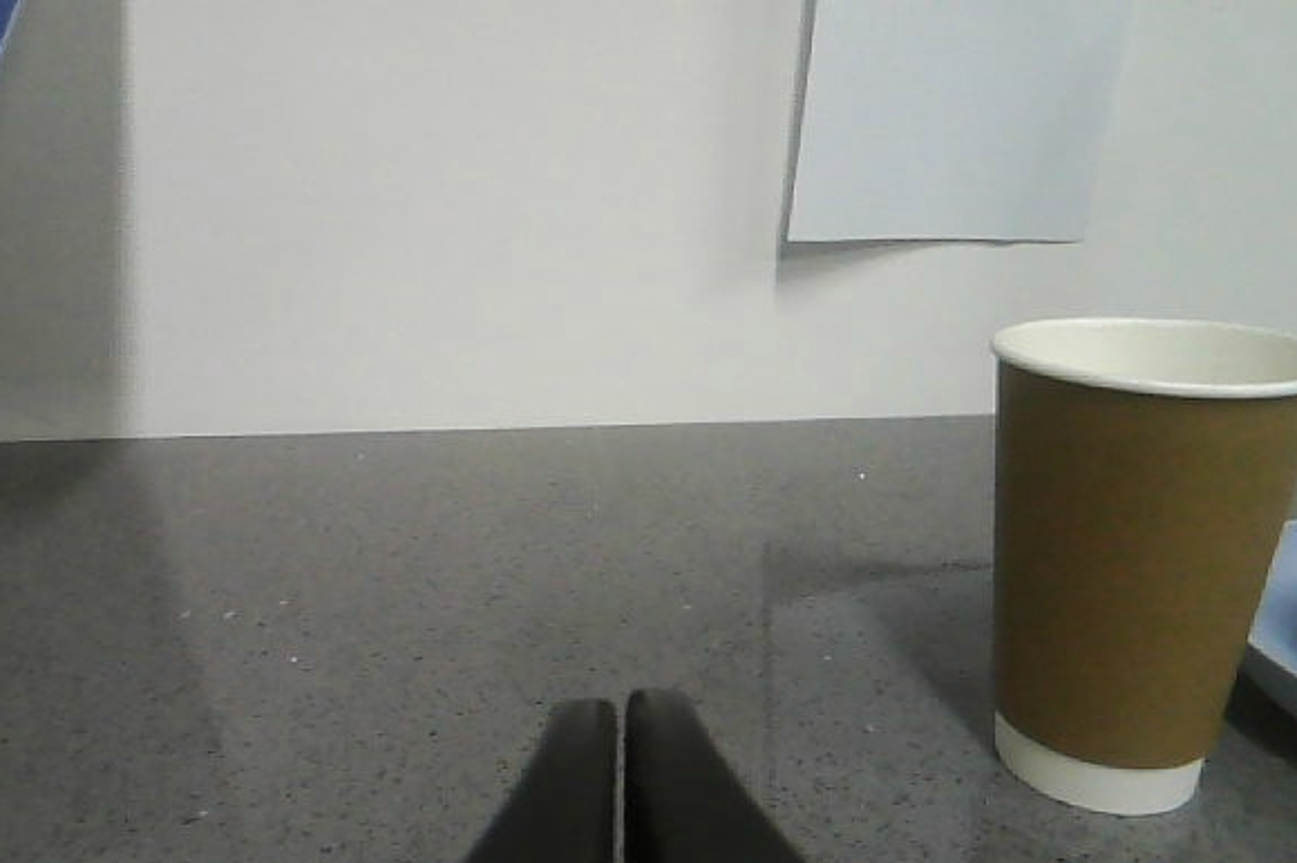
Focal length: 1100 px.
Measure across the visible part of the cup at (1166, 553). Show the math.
True size ~ 14.8 cm
Edges: (1166, 320), (1166, 810)
Apparent size = 810 - 320 = 490 px
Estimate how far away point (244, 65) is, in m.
0.616
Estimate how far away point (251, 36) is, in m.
0.612
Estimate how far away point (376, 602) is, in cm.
45.4
